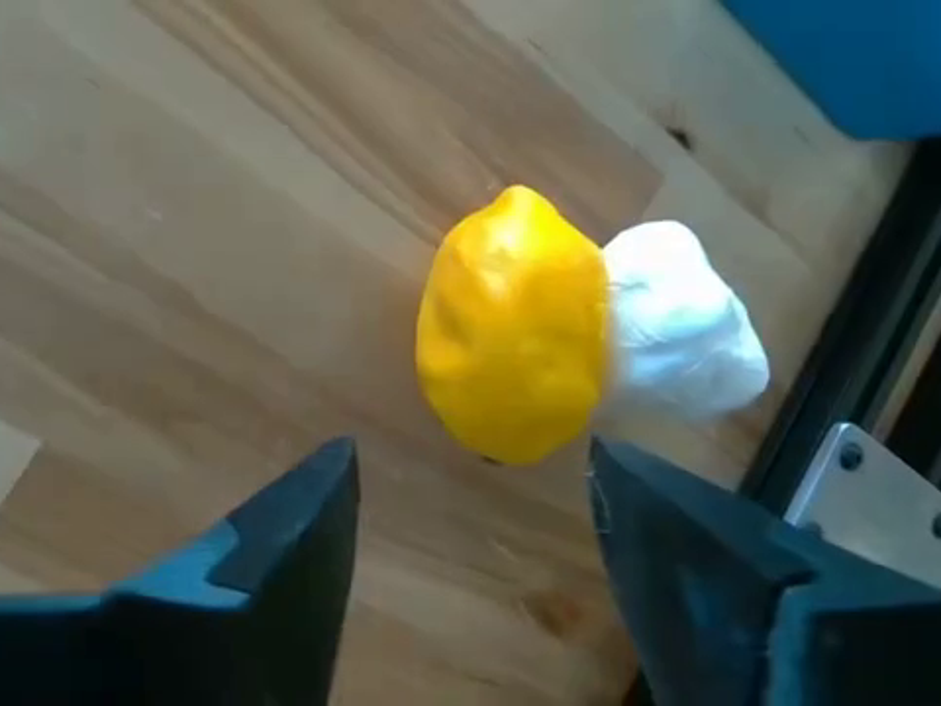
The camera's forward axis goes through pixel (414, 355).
> Give the vector from the gripper fingertips to the lemon in centimetres, in the camera frame with x right, y down, z forward.
(1.1, -2.5, 4.9)
> Locate the garlic bulb in 3D relative to the camera. Output x, y, z in centimetres, where the axes are x right, y down, z forward.
(7.1, -0.9, 17.3)
